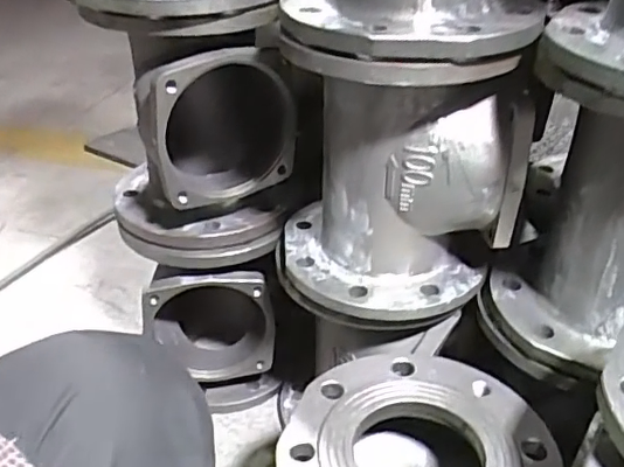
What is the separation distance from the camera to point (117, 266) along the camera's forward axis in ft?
3.559

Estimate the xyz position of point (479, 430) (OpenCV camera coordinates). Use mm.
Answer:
(132, 155, 521)

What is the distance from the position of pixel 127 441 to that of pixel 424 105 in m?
0.351

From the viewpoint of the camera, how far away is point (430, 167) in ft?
1.797

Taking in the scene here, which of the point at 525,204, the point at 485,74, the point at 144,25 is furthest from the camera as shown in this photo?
the point at 525,204

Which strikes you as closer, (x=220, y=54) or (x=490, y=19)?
(x=490, y=19)

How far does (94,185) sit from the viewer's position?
1219mm

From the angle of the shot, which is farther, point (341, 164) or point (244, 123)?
point (244, 123)

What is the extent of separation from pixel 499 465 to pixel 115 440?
0.316m

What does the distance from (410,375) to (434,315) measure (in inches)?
2.84

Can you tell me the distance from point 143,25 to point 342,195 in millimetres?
223

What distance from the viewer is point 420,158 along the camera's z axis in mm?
542

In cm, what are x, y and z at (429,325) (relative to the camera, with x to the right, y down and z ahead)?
(11.3, 8.8, 63.8)

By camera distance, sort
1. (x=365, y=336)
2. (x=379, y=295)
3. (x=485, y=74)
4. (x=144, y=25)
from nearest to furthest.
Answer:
(x=485, y=74)
(x=144, y=25)
(x=379, y=295)
(x=365, y=336)

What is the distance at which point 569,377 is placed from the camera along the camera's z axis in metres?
0.545

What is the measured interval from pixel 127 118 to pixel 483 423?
130.3 centimetres

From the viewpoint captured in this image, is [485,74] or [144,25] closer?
[485,74]

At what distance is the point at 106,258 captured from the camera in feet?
3.590

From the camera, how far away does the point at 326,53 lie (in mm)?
458

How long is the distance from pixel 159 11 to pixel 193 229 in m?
0.239

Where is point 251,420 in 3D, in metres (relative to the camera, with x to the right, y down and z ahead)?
(-0.074, 0.231, 0.819)

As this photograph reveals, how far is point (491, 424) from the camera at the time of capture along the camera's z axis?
1.722 feet

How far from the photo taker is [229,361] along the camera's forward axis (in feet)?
2.625
